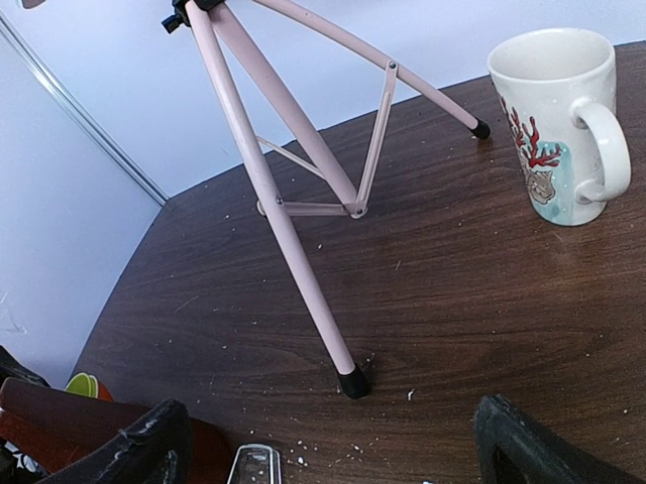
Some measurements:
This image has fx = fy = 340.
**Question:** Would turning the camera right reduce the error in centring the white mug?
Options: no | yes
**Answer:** yes

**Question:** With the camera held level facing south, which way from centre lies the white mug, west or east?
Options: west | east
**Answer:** west

